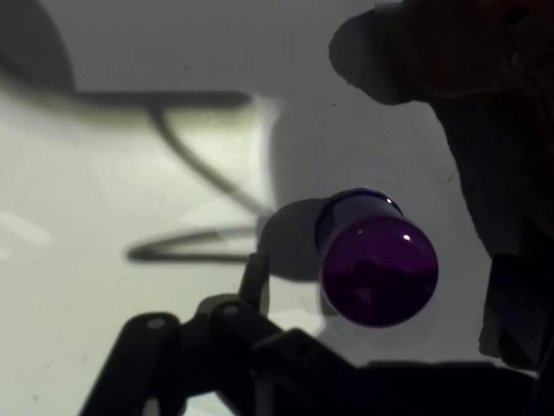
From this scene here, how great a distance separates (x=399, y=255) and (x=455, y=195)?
71 mm

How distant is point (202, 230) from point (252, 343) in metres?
0.127

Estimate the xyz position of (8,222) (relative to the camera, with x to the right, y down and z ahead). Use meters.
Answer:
(-0.134, 0.007, 0.220)

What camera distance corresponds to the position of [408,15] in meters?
0.164

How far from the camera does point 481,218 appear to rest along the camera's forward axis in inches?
8.25

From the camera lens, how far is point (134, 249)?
22.1 cm

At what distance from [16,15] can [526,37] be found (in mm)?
210

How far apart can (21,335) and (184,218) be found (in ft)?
0.370

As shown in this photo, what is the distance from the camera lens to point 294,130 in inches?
7.96

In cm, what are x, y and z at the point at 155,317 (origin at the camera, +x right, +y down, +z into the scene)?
(-3.1, 2.8, 11.1)

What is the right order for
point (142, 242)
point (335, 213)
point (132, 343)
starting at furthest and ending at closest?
point (142, 242), point (335, 213), point (132, 343)

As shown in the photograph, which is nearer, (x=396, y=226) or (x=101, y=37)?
(x=396, y=226)

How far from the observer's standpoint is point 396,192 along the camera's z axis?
208 mm

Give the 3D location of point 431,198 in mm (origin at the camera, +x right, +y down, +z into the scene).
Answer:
(78, -5, 208)

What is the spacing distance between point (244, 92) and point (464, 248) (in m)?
0.136

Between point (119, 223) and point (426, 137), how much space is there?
15.8 cm

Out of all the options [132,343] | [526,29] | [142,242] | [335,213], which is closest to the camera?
[132,343]

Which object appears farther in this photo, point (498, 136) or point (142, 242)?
point (142, 242)

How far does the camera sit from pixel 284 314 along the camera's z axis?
0.227 m

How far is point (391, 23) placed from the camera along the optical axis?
17.8 centimetres

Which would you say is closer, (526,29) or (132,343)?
(132,343)

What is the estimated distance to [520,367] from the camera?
0.699ft

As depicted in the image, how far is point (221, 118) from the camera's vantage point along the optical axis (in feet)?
0.663
